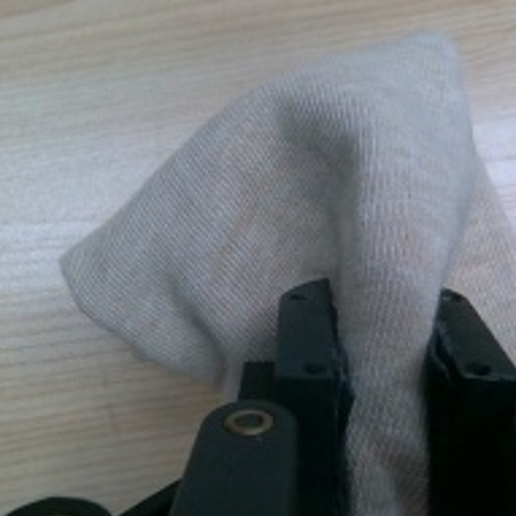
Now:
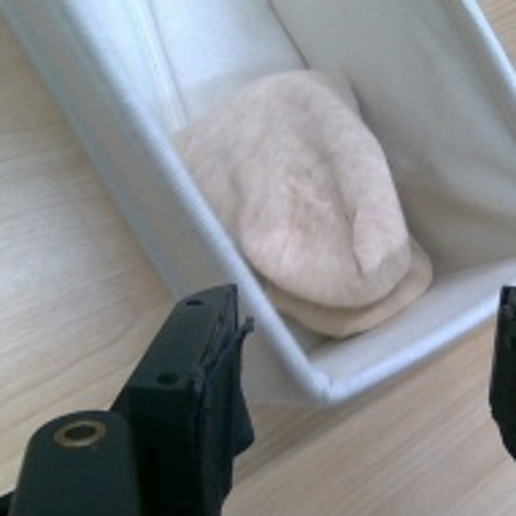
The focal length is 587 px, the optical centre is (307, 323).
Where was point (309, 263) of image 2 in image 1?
out of view
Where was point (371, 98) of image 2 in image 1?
out of view
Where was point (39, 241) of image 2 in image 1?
out of view
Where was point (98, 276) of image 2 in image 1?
out of view
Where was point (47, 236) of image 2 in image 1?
out of view
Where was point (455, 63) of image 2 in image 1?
out of view
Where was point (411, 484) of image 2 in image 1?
out of view
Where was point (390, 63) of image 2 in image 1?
out of view
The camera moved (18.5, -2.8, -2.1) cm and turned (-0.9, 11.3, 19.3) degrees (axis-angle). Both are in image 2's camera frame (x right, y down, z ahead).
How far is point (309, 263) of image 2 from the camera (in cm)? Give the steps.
Match in image 1: out of view, so can't triangulate
Estimated depth ≈ 20.0 cm
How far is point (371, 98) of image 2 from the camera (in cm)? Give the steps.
Match in image 1: out of view, so can't triangulate
Estimated depth ≈ 22.8 cm
